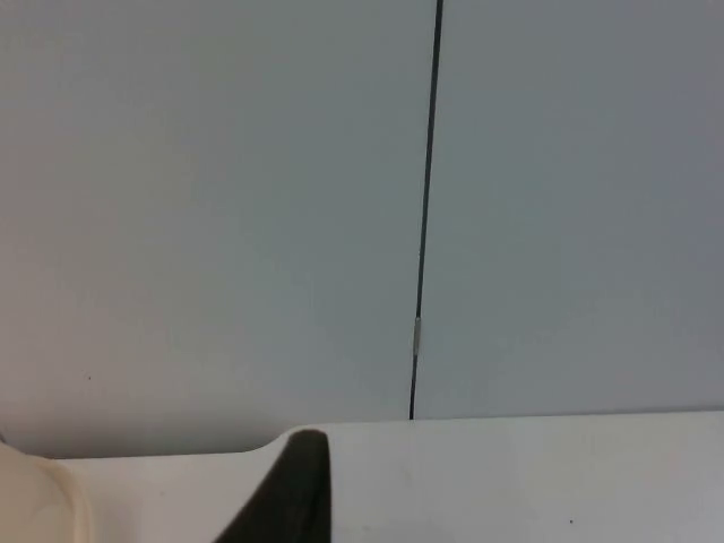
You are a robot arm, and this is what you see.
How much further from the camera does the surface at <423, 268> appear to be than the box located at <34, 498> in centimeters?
11.9 cm, approximately.
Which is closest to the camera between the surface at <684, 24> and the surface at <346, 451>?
The surface at <684, 24> is closer to the camera.
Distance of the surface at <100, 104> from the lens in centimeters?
The surface at <100, 104> sits about 43.9 cm away.
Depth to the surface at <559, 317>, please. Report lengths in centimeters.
Approximately 59.0 cm.
